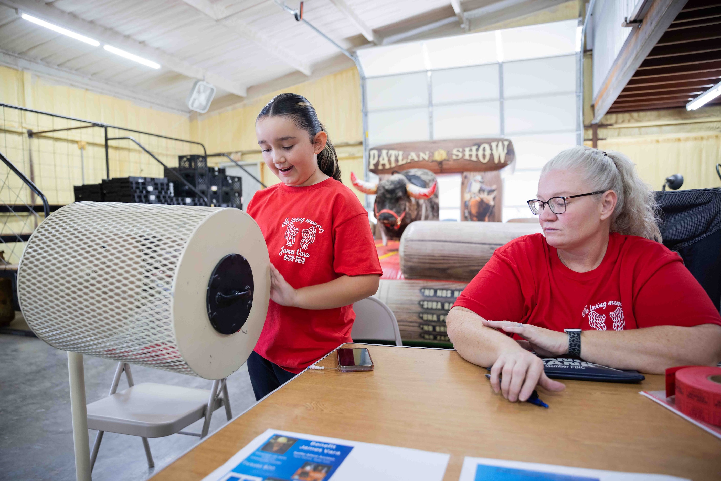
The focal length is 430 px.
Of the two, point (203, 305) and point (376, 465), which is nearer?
point (376, 465)

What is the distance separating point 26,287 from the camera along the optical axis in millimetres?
768

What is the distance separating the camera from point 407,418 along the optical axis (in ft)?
2.34

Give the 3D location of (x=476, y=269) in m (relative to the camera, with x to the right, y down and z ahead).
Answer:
(0.63, 0.16, 2.34)

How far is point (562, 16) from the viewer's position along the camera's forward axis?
9414 mm

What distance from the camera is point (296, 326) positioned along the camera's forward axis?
1.19 meters

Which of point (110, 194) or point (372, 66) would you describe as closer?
point (110, 194)

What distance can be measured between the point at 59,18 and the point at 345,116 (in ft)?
19.4

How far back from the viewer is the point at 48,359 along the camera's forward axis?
3.73 meters

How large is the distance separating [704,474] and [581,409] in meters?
0.20

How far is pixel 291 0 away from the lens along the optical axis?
25.7 feet

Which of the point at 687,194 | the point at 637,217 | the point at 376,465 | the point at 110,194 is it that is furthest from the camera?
the point at 110,194

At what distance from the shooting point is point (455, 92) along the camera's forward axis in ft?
30.8

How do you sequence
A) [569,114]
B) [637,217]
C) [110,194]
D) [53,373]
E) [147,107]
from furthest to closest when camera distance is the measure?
[147,107]
[569,114]
[110,194]
[53,373]
[637,217]

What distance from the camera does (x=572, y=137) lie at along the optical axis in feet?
28.6

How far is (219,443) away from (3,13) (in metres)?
8.91

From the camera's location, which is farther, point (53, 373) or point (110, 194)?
point (110, 194)

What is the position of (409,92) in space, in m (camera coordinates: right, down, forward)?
(1.09, -3.33, 9.73)

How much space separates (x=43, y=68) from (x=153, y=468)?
9.05 metres

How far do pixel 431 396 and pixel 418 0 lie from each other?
9.87 meters

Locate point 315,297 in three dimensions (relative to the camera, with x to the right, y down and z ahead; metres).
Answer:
(-0.11, 0.14, 1.07)

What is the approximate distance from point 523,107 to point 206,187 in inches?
257

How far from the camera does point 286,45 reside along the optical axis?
9.62 meters
